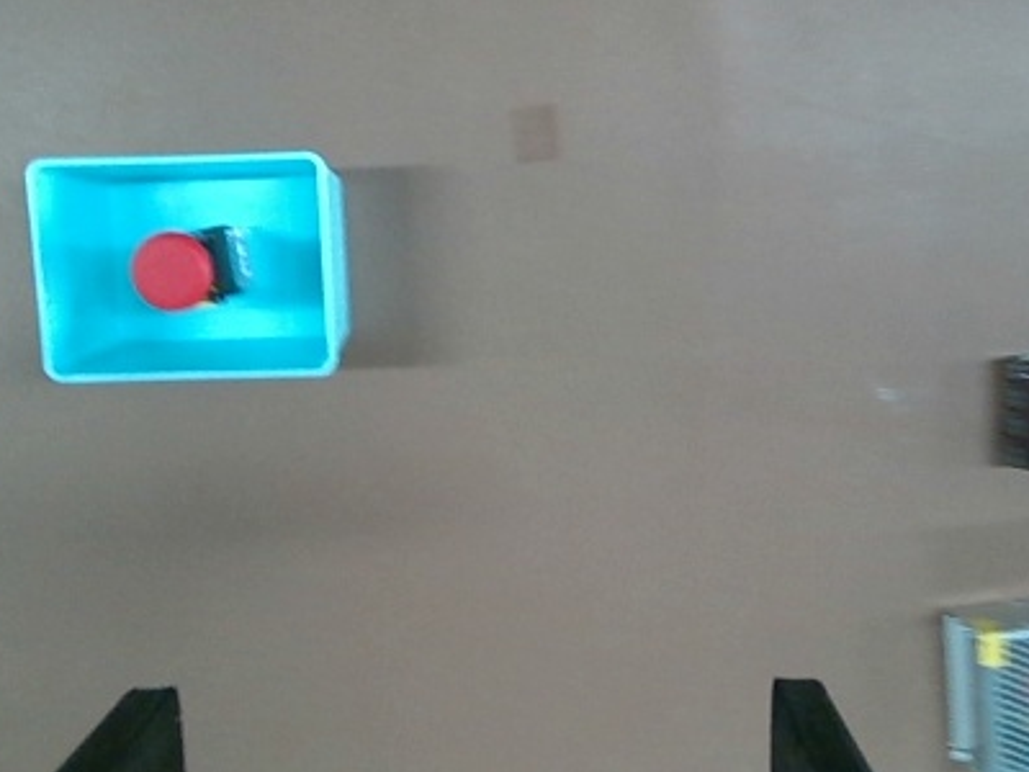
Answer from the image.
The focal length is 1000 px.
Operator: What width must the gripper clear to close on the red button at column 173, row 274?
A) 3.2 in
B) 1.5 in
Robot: B
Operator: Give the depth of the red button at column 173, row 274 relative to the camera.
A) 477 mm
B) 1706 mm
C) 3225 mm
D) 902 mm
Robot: A
